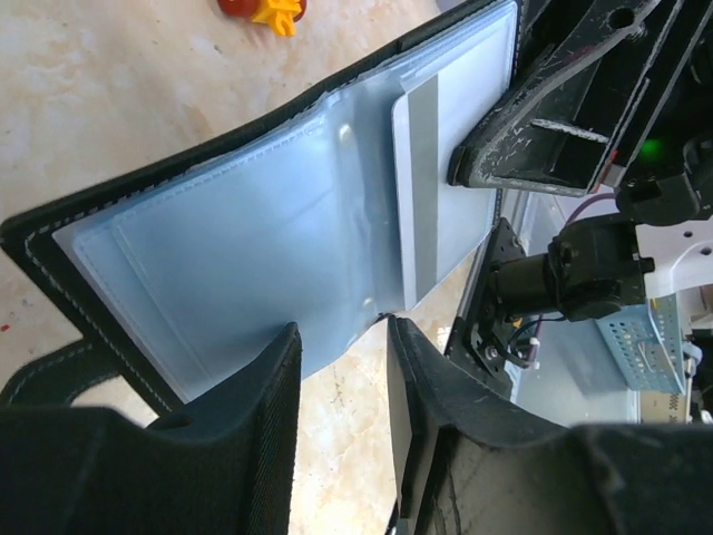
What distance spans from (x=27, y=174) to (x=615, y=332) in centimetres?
83.3

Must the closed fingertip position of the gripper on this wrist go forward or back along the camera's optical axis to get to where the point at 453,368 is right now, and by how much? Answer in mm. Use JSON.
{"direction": "back", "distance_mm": 40}

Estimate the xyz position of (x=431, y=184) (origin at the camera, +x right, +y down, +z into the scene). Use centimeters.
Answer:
(2.3, -2.6, 15.0)

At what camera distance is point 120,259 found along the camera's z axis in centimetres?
10.0

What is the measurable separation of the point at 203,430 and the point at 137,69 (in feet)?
0.812

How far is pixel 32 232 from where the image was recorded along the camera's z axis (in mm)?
92

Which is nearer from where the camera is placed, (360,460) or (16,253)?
(16,253)

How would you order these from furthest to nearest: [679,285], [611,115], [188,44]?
[679,285] → [188,44] → [611,115]

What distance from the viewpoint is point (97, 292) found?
10.1 centimetres

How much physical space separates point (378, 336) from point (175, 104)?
0.212 metres

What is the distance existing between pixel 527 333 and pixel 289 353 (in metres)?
0.496

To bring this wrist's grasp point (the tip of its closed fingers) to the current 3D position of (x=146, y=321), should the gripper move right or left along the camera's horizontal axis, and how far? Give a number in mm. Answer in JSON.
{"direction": "left", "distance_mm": 47}

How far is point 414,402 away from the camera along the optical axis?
0.308 ft

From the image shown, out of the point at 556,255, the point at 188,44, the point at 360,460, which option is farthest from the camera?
the point at 556,255

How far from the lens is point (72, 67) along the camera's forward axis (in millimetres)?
230

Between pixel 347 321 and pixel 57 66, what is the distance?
0.189 metres

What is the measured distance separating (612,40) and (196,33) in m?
0.236

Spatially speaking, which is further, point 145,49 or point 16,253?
point 145,49

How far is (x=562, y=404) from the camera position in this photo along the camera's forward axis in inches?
24.63

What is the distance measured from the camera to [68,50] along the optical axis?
0.229m

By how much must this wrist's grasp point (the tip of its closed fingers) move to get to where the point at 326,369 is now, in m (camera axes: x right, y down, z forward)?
(-0.018, 0.049, 0.172)

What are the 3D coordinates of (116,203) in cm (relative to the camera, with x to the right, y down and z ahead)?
(-4.9, -1.3, 9.8)

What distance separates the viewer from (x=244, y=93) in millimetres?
314

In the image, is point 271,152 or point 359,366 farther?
point 359,366

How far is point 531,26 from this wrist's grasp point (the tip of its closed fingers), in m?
0.128

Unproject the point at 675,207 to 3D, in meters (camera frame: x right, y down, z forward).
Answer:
(0.194, -0.036, 0.292)

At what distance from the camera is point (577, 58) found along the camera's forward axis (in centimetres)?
16.0
